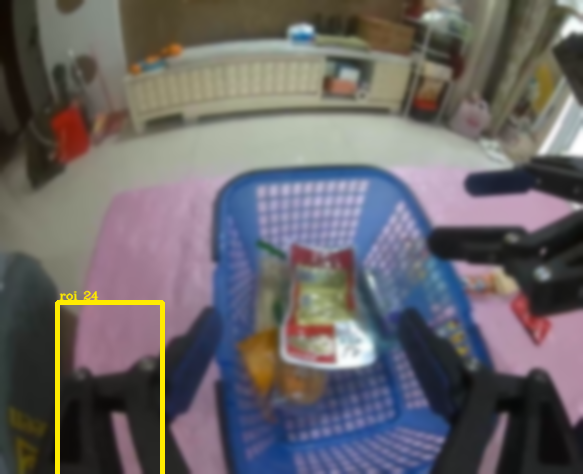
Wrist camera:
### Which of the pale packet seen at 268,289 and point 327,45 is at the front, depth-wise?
the pale packet seen at 268,289

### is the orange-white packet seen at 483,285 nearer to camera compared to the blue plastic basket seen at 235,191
no

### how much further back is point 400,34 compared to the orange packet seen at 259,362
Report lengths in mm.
900 mm

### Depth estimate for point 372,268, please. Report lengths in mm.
269 mm

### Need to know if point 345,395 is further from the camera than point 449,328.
yes

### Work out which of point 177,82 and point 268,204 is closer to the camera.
point 268,204

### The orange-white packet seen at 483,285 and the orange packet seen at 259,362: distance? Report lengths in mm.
296 mm

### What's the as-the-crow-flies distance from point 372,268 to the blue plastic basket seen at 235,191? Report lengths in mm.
159 mm

